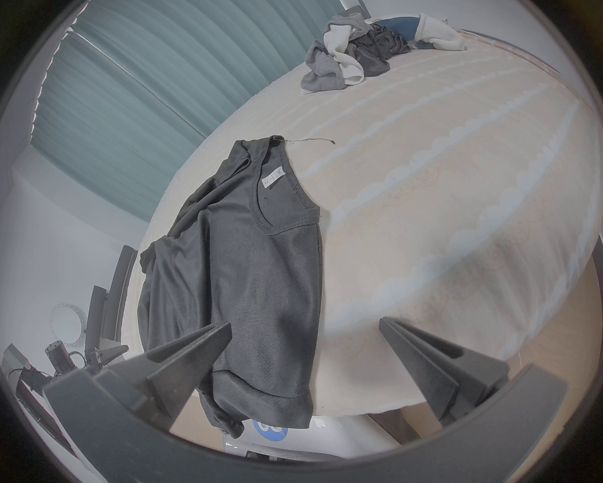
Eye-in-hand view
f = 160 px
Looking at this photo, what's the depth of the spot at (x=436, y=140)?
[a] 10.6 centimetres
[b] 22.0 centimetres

a

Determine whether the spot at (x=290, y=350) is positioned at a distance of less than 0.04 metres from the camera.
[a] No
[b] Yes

a

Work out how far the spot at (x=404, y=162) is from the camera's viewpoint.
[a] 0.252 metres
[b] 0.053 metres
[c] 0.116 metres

c

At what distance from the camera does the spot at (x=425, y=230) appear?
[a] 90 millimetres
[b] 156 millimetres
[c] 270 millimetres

a

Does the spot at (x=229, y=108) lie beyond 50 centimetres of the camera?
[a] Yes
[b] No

a

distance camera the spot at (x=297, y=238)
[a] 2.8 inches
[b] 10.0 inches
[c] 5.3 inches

c

